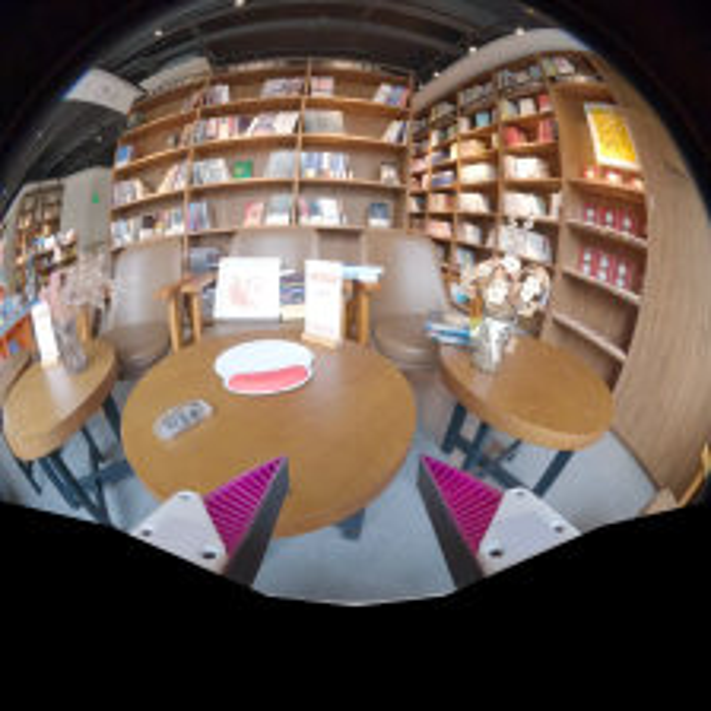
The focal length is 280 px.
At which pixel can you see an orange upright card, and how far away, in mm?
(325, 309), 709 mm

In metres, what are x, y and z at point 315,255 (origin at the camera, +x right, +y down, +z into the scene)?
(-0.192, -0.475, 1.269)

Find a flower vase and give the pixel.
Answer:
(493, 306)

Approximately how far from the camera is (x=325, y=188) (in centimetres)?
206.8

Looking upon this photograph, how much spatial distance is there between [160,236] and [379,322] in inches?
79.69

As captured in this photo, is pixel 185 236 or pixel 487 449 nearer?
pixel 487 449

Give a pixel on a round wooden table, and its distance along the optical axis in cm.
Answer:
[318, 445], 40.7 cm

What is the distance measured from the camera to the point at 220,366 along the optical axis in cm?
58.6

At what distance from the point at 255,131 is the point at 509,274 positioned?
2.101 metres

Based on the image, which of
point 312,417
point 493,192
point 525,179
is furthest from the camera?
point 493,192

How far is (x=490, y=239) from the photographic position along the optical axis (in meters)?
2.427

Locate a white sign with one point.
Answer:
(249,290)

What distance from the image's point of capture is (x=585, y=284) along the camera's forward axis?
1585 mm

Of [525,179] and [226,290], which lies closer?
[226,290]

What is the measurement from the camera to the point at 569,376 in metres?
0.683

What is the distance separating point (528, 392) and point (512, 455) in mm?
635

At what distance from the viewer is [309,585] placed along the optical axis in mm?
569

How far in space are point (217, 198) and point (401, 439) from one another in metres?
2.423

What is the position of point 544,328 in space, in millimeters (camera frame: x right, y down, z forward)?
(1505, -207, 1840)

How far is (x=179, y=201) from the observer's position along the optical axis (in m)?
1.762

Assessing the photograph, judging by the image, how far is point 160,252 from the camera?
1077 mm
